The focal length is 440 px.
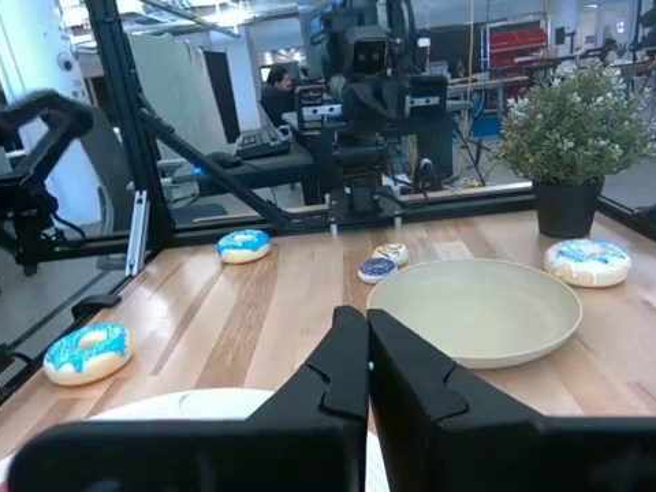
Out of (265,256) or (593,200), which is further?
(265,256)

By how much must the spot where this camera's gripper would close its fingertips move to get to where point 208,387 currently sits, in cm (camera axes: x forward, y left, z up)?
(28.8, 11.7, -10.8)

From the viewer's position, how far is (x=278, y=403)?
0.204 feet

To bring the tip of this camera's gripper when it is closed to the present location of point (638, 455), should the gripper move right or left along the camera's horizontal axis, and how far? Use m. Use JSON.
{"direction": "right", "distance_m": 0.016}

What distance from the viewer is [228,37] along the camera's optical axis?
385.2 cm

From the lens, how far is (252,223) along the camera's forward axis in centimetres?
79.8

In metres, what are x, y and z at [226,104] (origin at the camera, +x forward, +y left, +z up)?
(4.128, 0.950, 1.316)

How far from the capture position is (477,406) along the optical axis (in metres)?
0.061

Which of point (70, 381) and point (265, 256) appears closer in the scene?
point (70, 381)

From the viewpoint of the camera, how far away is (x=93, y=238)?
0.804 metres

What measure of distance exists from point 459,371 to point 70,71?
12.562 ft

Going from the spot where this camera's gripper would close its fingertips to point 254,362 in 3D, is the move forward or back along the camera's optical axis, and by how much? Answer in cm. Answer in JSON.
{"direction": "forward", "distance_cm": 31.4}

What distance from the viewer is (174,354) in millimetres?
454

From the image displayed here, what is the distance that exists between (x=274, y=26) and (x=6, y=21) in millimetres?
1933

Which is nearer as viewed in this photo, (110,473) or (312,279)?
(110,473)

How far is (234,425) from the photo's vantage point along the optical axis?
0.035 m

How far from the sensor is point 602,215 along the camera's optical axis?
681 mm

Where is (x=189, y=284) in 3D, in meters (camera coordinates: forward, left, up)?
(0.624, 0.196, -0.055)

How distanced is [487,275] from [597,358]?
157 millimetres

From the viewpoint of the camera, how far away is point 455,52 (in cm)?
367.6

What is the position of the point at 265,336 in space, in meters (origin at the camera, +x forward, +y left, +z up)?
(0.467, 0.066, -0.096)

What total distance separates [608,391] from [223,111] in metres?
4.251

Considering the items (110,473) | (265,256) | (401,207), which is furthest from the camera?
(401,207)

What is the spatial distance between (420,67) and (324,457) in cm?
59.6

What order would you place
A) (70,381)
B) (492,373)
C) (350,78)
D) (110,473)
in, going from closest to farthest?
1. (110,473)
2. (492,373)
3. (70,381)
4. (350,78)

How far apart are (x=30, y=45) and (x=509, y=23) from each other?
3.598 metres

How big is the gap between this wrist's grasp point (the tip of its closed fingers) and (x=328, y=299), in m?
0.420
